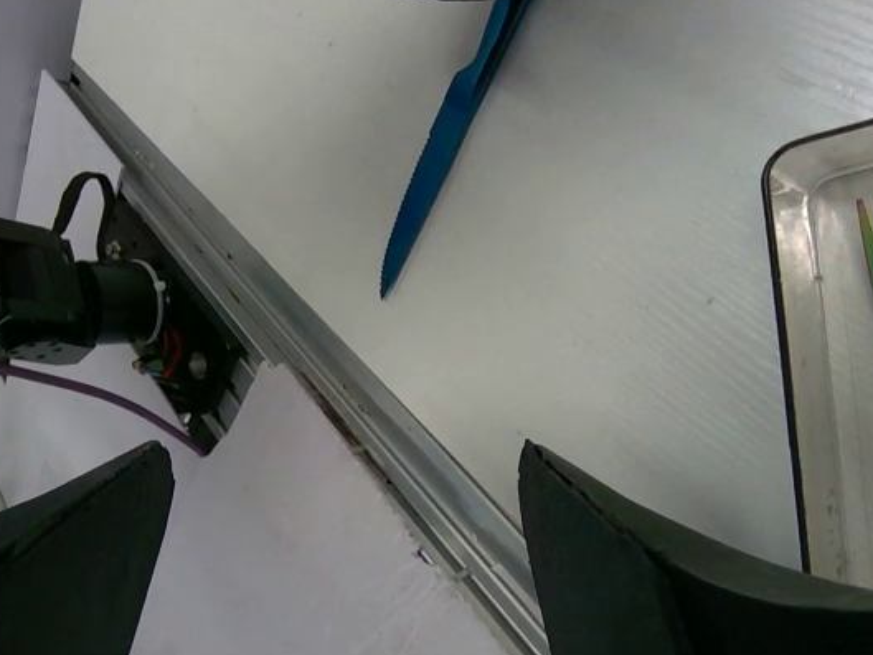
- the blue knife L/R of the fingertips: right
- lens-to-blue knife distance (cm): 30.4
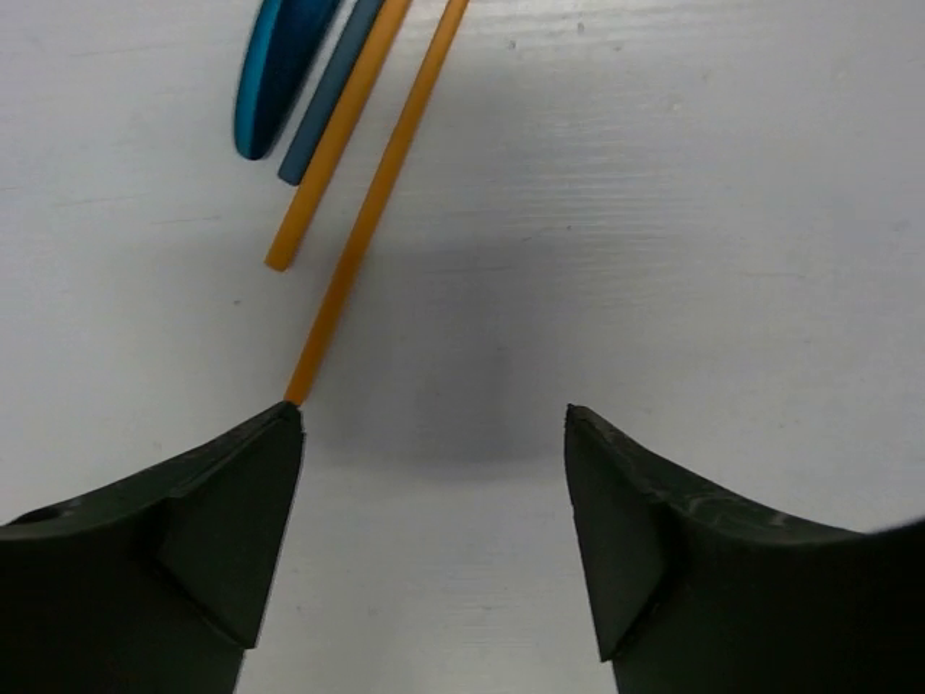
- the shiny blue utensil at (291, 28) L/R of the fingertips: left
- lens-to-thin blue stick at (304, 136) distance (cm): 16.4
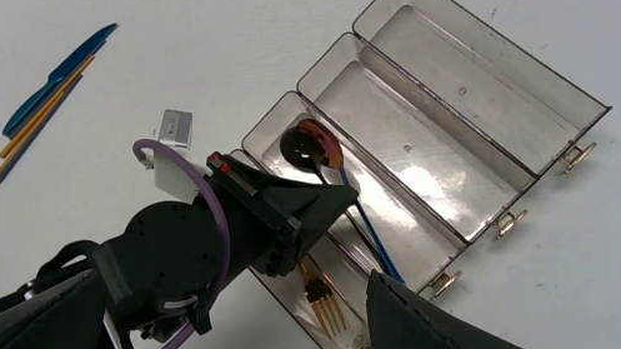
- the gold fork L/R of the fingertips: right
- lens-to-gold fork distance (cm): 51.0
